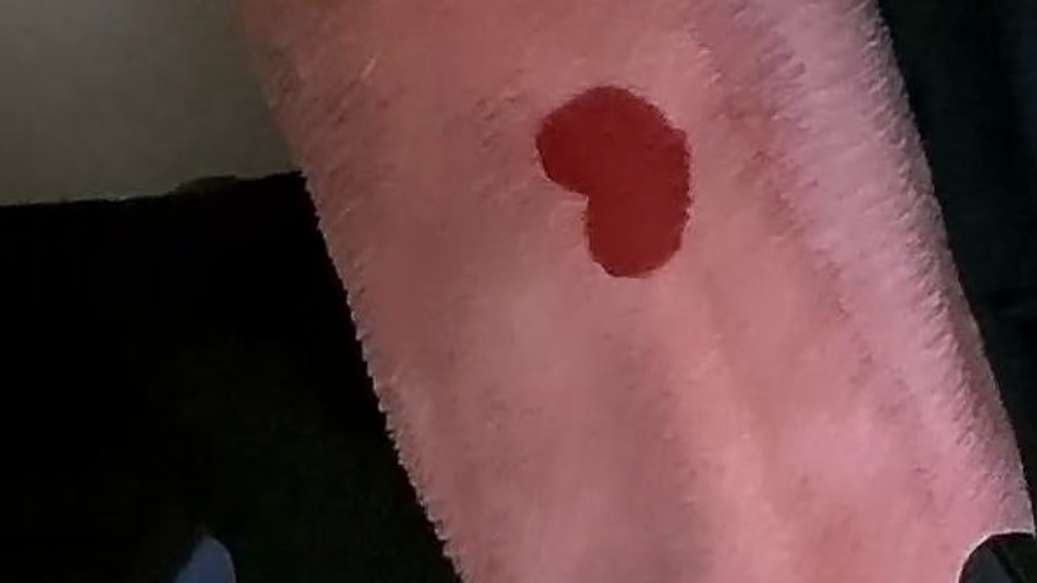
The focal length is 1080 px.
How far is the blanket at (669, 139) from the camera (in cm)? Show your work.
True size ≈ 9.8 cm
Opposite edges: (333, 254), (889, 64)
Size in pixels = √((889 - 333)² + (254 - 64)²) = 588 px
Depth = focal length × true size / size in pixels = 1080 × 9.8 / 588 = 18.0 cm
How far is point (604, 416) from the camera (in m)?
0.16
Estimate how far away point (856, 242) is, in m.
0.17
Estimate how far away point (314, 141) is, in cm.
18.1
